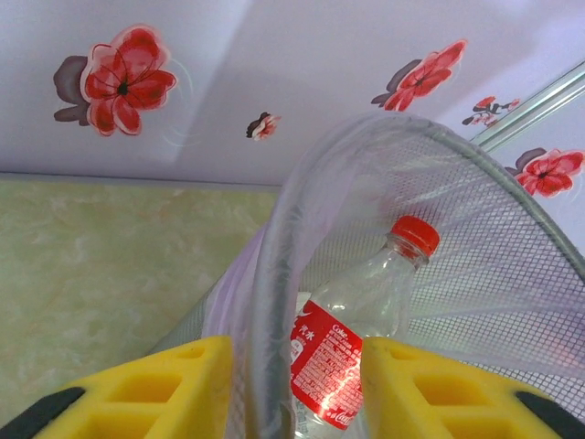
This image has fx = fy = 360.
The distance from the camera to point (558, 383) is 23.0 cm.
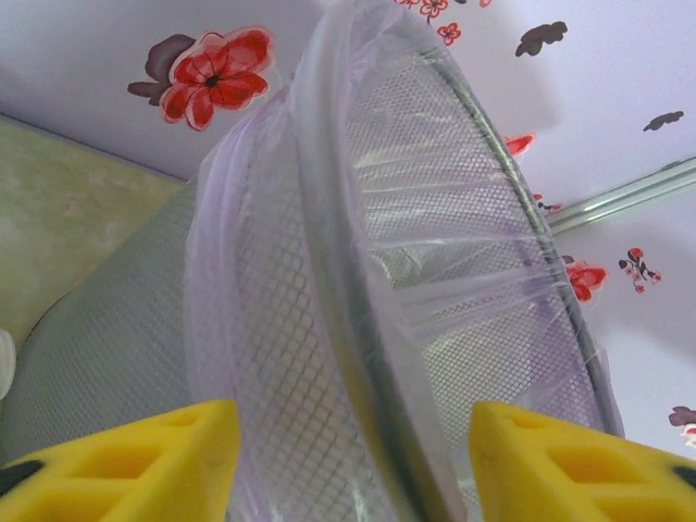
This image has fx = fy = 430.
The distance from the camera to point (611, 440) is 7.0 cm.
